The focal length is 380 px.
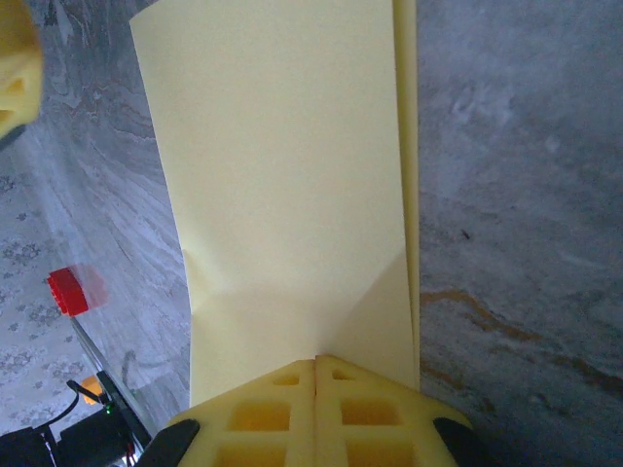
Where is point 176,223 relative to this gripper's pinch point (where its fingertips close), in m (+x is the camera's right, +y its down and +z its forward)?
(-0.050, -0.039, 0.042)

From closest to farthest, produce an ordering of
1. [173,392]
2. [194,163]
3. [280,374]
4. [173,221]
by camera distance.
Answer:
[280,374], [194,163], [173,221], [173,392]

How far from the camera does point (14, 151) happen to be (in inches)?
19.55

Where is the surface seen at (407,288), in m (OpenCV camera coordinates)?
(0.016, 0.009, 0.066)

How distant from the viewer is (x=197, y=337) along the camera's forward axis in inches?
5.99

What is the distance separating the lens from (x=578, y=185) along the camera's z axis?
42mm

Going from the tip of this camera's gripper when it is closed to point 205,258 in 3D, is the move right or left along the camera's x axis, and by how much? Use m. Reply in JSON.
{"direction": "left", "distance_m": 0.036}

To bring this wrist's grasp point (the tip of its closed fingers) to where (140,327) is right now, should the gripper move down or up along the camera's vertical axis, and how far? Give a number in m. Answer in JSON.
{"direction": "down", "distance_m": 0.025}

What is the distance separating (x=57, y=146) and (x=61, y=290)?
0.701 ft

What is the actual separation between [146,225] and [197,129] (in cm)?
8.0

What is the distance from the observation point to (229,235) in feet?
0.355

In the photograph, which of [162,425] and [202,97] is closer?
[202,97]

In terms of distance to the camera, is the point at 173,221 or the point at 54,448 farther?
the point at 54,448

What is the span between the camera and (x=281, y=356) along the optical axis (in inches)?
4.21

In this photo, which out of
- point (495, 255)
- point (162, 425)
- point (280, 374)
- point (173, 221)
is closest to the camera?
point (495, 255)

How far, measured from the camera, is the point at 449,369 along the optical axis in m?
0.064

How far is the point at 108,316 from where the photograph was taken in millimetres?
334

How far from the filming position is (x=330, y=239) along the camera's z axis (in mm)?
76

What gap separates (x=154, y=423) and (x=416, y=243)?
1.157 feet

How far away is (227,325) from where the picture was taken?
128mm

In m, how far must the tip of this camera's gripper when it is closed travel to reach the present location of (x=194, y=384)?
0.104

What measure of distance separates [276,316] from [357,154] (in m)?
0.054

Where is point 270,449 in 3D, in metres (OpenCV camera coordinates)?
(-0.007, 0.034, 0.059)

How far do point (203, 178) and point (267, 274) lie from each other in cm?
3.4

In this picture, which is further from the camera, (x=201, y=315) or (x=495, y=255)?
(x=201, y=315)

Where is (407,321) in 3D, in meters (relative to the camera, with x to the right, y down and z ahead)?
(0.017, 0.016, 0.068)

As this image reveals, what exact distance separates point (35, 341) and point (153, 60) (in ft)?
2.380
